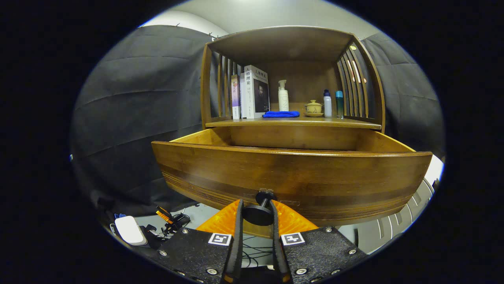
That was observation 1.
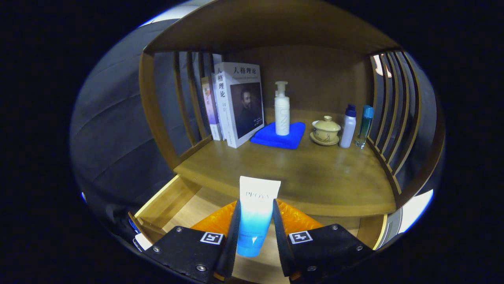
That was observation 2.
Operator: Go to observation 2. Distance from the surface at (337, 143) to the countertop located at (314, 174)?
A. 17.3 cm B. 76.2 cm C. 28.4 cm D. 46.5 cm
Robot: A
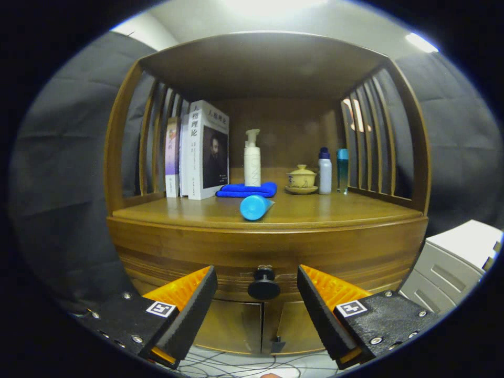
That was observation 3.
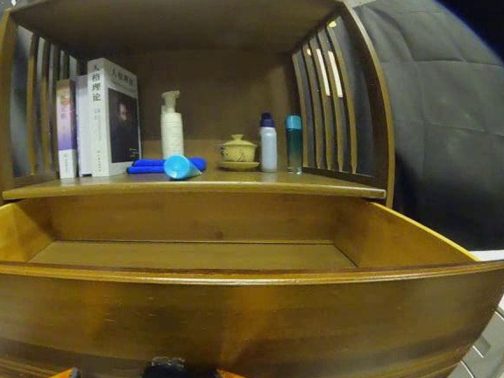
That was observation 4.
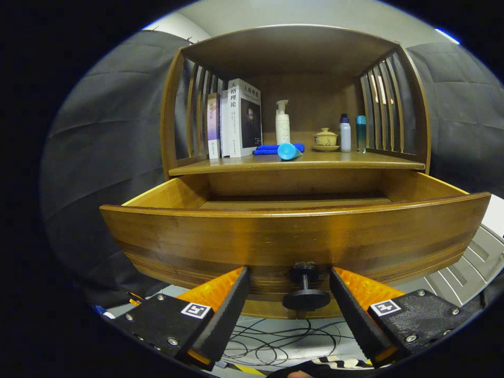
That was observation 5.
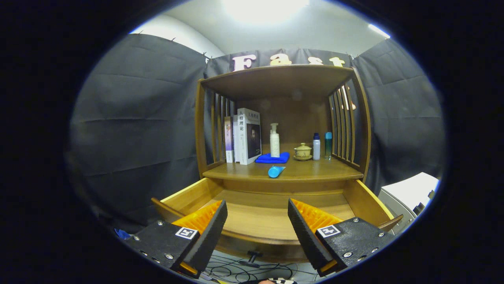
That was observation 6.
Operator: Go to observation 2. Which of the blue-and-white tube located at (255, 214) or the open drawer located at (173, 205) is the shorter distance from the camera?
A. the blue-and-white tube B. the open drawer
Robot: A
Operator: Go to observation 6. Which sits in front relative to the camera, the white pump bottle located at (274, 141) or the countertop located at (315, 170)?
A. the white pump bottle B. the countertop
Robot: B
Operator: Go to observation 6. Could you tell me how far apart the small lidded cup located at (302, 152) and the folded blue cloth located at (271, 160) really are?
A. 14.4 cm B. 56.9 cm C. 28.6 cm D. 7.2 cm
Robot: A
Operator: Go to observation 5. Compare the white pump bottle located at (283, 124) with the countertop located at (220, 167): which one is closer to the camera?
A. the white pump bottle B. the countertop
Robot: B
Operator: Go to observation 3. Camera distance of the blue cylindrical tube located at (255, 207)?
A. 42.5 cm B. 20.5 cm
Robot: B
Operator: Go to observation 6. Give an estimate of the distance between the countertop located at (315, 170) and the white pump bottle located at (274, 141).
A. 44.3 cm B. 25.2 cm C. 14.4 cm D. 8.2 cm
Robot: B
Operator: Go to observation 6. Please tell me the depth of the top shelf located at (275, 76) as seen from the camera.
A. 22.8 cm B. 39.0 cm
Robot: B
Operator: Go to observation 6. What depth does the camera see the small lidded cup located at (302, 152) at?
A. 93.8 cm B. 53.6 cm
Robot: B
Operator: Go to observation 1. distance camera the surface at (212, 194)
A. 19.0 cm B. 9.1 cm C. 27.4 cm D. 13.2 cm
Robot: A
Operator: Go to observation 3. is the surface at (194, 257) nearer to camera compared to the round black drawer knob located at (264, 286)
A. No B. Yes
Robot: A
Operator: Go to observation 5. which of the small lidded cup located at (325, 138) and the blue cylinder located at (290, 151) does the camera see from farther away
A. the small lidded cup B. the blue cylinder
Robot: A
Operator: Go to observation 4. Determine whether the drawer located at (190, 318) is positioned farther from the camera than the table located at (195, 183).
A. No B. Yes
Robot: A
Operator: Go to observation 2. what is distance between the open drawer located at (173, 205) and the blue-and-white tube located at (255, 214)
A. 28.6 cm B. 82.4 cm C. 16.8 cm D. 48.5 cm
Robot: A
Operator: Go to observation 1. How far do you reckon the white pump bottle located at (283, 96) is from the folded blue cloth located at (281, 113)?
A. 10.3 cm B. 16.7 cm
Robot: A
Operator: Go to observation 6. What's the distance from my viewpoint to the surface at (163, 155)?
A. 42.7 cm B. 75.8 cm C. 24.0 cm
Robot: B
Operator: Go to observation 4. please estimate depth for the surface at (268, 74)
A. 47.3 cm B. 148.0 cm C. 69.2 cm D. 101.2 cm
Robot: C
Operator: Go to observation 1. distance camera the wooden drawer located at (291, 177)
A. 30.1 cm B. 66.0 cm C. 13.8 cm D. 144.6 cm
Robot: C
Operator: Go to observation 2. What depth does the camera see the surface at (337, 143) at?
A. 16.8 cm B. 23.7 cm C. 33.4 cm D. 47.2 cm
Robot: C
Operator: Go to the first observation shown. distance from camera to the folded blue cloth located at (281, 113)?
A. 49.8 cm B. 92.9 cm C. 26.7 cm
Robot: A
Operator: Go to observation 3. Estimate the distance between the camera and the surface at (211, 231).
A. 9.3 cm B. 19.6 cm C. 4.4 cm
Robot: B
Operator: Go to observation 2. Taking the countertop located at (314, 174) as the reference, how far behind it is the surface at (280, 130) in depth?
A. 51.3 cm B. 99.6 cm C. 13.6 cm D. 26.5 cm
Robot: C
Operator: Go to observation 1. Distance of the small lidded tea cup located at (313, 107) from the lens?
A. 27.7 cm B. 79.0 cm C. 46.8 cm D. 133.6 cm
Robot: C
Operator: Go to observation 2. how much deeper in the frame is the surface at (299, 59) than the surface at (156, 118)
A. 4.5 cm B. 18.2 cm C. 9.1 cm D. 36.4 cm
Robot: C
